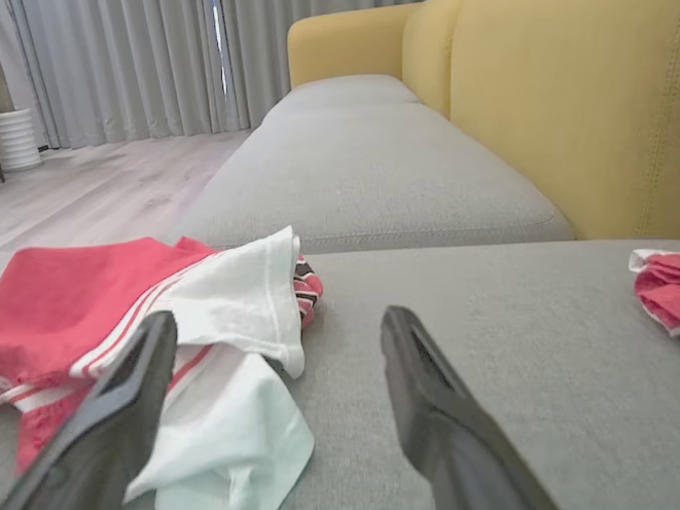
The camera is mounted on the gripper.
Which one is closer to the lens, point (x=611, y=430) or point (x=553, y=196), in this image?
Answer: Point (x=611, y=430).
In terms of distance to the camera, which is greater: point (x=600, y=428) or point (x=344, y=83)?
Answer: Point (x=344, y=83).
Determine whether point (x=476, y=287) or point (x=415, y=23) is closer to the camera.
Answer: Point (x=476, y=287).
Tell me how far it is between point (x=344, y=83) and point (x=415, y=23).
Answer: ~377 millimeters.
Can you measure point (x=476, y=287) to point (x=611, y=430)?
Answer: ~155 millimeters.
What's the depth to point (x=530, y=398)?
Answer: ~277 millimeters.
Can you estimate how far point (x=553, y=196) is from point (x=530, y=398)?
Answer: ~567 millimeters.
